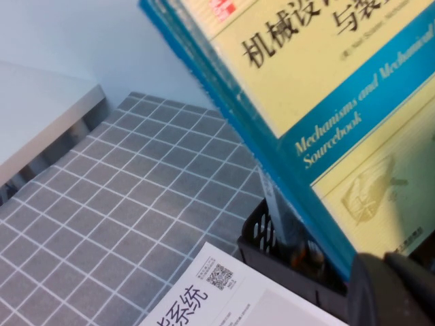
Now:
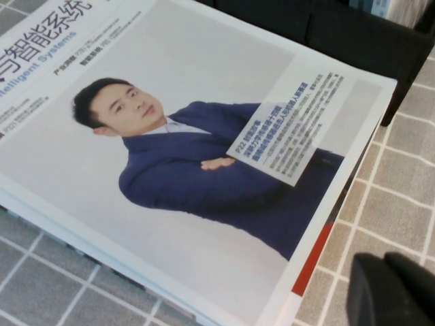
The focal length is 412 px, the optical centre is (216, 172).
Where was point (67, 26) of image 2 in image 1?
[186, 321]
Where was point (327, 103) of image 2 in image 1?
out of view
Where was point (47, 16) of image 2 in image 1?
[170, 307]
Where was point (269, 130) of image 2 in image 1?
out of view
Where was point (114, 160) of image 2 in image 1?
out of view
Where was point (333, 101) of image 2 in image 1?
out of view
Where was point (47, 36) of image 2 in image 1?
out of view
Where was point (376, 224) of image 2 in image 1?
out of view
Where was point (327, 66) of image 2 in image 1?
out of view
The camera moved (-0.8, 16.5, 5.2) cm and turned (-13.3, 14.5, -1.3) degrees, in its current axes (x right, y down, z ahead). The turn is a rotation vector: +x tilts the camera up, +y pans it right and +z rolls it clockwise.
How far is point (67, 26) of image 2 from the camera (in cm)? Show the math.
Same point in image 1: (186, 321)
Lens distortion: small
With the camera's turn undone = (186, 321) rotated by (13.3, -14.5, 1.3) degrees = (79, 222)
Shift in y = 222 - 26 = 196 px
Pixels from centre = 222 - 172 = 50 px
Depth = (focal length × move down - pixels from centre × move ahead) / shift = (412 × 16.5 - 50 × 5.2) / 196 = (6798 - 260) / 196 = 6538 / 196 = 33.4 cm
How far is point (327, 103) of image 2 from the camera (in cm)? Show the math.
Same point in image 1: out of view, so can't triangulate
Depth by eye ≈ 30.1 cm
